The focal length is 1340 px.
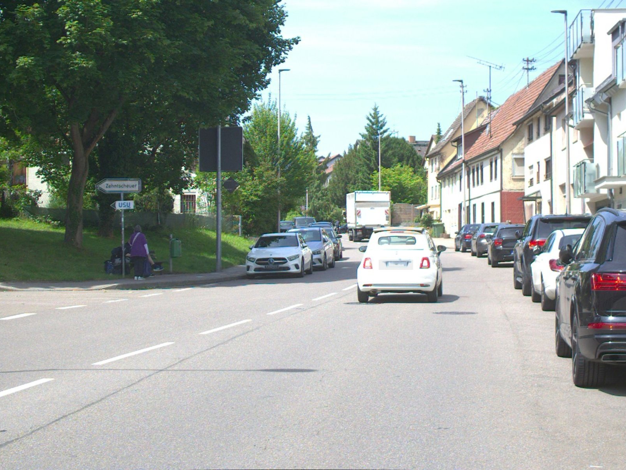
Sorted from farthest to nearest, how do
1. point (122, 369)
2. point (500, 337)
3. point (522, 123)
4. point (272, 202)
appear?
point (522, 123) → point (272, 202) → point (500, 337) → point (122, 369)

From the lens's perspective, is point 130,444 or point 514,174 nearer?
point 130,444

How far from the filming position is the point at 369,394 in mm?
12243

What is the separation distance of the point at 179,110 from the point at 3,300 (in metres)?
14.7

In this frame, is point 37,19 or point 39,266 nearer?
point 37,19

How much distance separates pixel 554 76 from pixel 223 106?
41.6m

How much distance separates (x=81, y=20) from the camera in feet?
118

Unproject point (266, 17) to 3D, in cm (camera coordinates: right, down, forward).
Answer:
(-144, -669, 4158)

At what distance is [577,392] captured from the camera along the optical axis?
1243 cm

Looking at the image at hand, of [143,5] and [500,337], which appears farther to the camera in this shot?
[143,5]

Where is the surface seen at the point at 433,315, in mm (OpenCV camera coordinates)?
(2057, 1357, 22900)

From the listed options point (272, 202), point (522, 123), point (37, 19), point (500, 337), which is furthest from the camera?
point (522, 123)

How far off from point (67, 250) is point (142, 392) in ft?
96.7

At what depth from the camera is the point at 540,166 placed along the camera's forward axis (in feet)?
240

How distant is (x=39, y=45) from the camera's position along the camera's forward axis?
36493 mm

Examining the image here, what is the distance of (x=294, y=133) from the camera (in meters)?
74.7

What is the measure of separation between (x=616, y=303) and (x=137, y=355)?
20.2 ft

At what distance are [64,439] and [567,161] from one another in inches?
2233

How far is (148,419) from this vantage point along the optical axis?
10603 mm

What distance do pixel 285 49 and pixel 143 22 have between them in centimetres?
1390

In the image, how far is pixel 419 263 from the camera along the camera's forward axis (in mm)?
26479

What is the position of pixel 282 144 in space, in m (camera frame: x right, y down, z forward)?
(-1.70, -4.95, 73.87)

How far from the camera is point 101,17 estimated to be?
3584 cm
